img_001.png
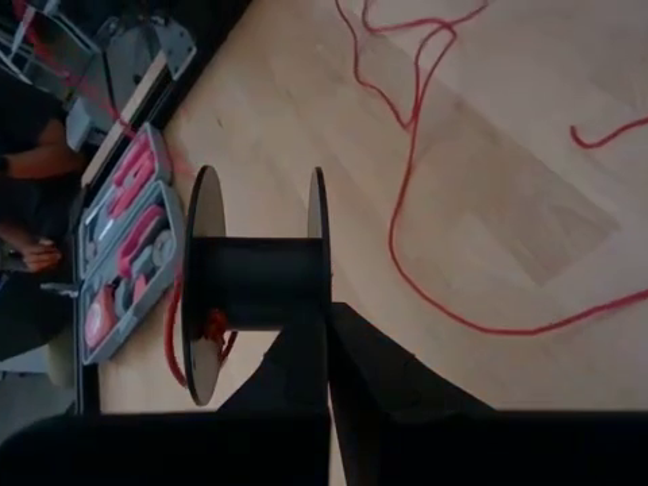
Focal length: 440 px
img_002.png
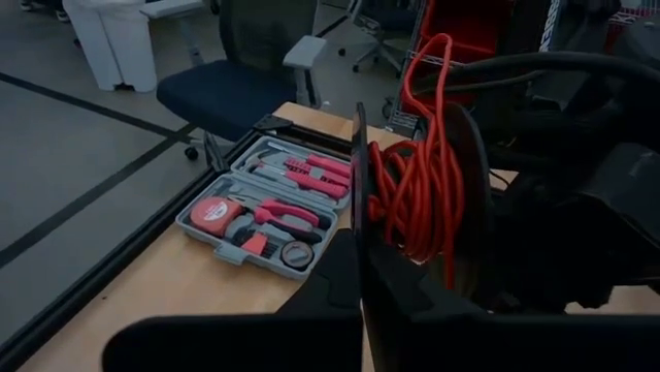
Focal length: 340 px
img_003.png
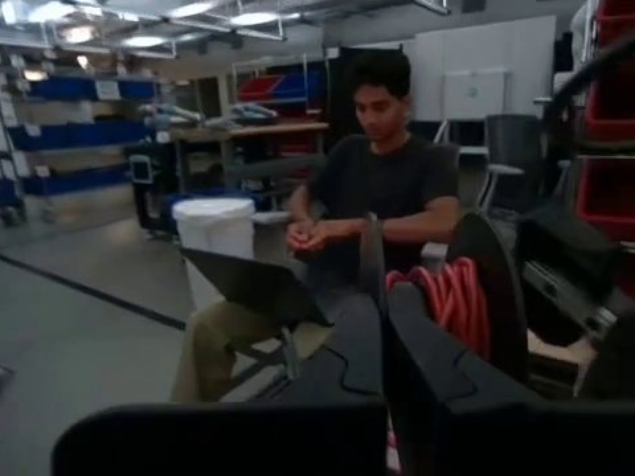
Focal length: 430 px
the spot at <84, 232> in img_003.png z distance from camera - 4.468 m
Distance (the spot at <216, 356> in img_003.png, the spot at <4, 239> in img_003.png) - 4.151 m
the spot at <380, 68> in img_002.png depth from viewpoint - 3.041 m
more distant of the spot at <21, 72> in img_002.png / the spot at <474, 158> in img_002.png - The spot at <21, 72> in img_002.png
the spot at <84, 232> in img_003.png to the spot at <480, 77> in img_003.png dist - 4.281 m
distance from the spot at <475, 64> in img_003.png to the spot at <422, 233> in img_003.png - 3.781 m
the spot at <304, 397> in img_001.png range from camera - 0.061 m
